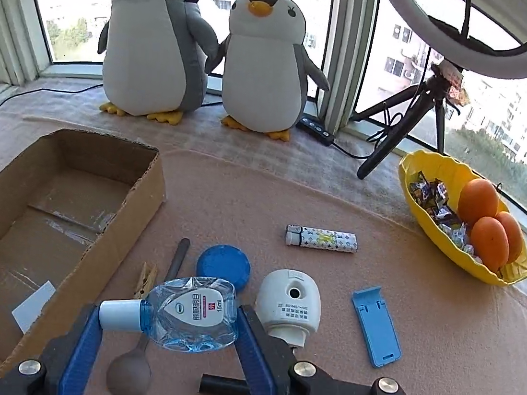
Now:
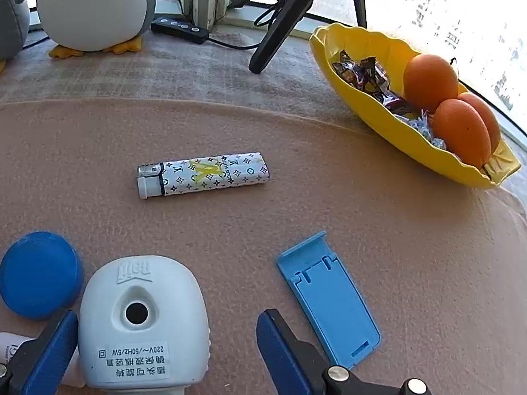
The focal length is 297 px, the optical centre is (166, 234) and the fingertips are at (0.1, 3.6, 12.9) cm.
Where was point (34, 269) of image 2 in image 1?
[223, 265]
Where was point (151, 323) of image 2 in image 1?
[302, 298]
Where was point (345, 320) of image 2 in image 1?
[382, 339]
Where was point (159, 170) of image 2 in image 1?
[299, 230]
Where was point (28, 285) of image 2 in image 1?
[218, 273]
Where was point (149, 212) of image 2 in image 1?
[289, 253]
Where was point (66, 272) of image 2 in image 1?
[244, 271]
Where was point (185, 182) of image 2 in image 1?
[313, 241]
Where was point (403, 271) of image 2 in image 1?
[423, 324]
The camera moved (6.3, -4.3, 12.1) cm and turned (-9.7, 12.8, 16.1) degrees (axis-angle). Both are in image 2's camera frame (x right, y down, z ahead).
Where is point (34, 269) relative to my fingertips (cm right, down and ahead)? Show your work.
Same point in image 1: (223, 265)
Lens distortion: too large to triangulate
Depth by eye ≈ 14.8 cm
Right of the camera ≈ -7.1 cm
Down from the camera ≈ 1.9 cm
Offset = (right, down, depth) − fingertips = (-7.1, 1.9, 14.8) − (0.1, 3.6, 12.9) = (-7.2, -1.7, 1.9) cm
If I closed now, would that point be between the fingertips? no
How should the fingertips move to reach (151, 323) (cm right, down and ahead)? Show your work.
Same point in image 1: (302, 298)
Lens distortion: significant, but it mostly cancels in the depth
Without the rotation = (302, 298) rotated by (9.7, -12.8, -16.1) degrees = (232, 217)
Parallax in y = 217 − 323 = -106 px
Pixels from centre = 217 − 234 = -17 px
Depth = (focal length × move down − pixels from centre × move ahead) ÷ parallax = (297 × (-4.3) − (-17) × 12.1) ÷ (-106) = (-1277.1 − (-205.7)) ÷ (-106) = -1071.4 ÷ (-106) = 10.1 cm
Right of the camera = (x − centre x) × depth ÷ focal length = (151 − 166) × 10.1 ÷ 297 = -0.5 cm
Down from the camera = (y − centre y) × depth ÷ focal length = (323 − 234) × 10.1 ÷ 297 = 3.0 cm
Offset = (right, down, depth) − fingertips = (-0.5, 3.0, 10.1) − (0.1, 3.6, 12.9) = (-0.6, -0.6, -2.8) cm
If I closed now, would that point be between the fingertips? maybe
